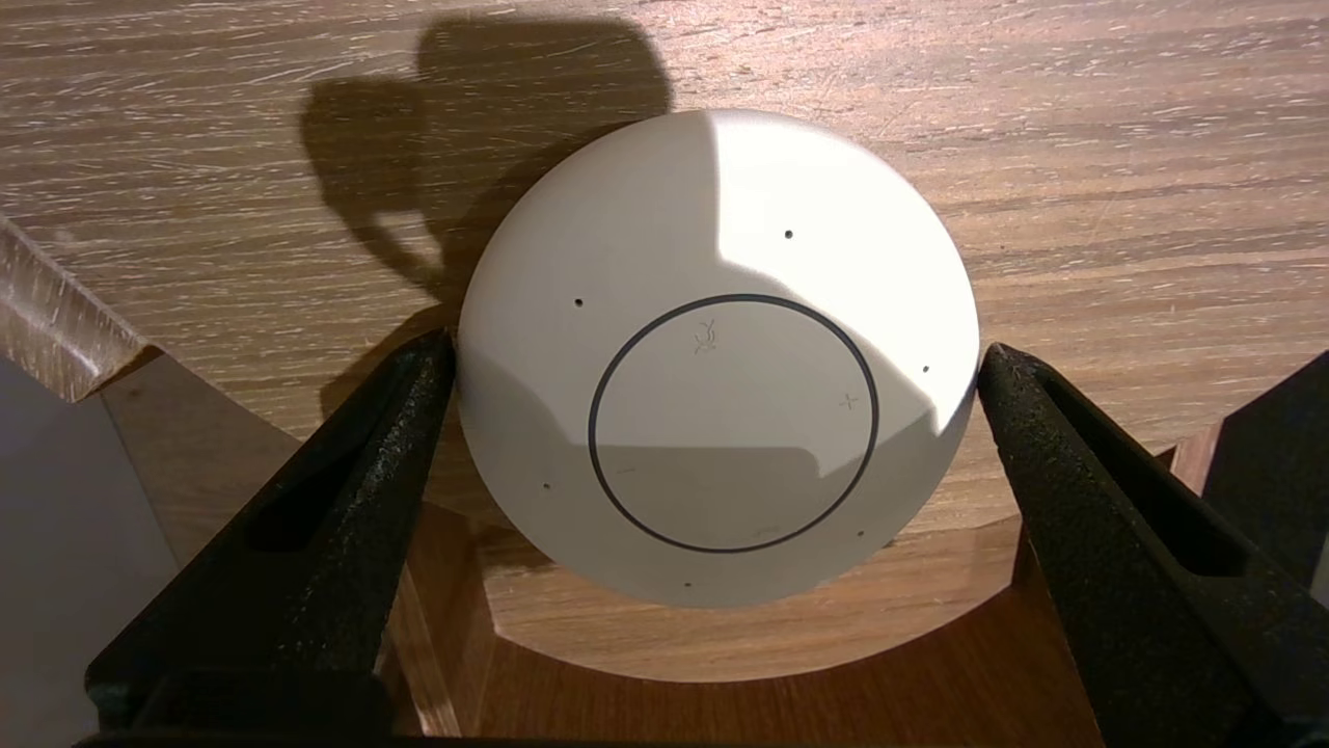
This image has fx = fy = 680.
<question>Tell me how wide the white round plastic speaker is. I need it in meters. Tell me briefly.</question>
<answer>The width of the white round plastic speaker is 0.091 meters.</answer>
